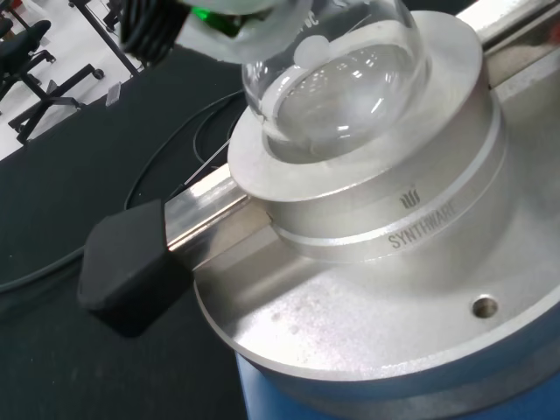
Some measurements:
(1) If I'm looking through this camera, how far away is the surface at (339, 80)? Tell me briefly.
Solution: The depth of the surface at (339, 80) is 13.8 centimeters.
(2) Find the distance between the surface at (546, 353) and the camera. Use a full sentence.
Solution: The surface at (546, 353) has a depth from the camera of 13.0 centimeters.
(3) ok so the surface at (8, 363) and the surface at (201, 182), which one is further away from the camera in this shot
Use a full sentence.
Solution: Looking at the surface at (8, 363) and the surface at (201, 182), the one further back is the surface at (8, 363).
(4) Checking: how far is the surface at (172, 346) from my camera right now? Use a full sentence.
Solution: In this image, the depth of the surface at (172, 346) is roughly 31.6 centimeters.
